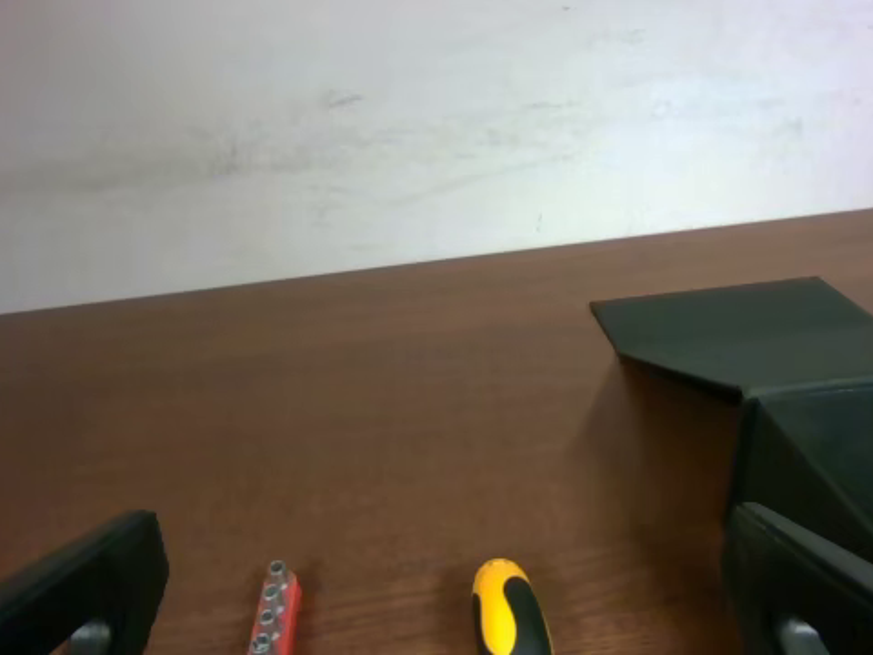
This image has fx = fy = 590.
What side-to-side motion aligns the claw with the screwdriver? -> Right: 2.5 centimeters.
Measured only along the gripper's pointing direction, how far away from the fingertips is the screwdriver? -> 9.3 centimeters.
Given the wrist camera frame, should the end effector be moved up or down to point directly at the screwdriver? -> Down.
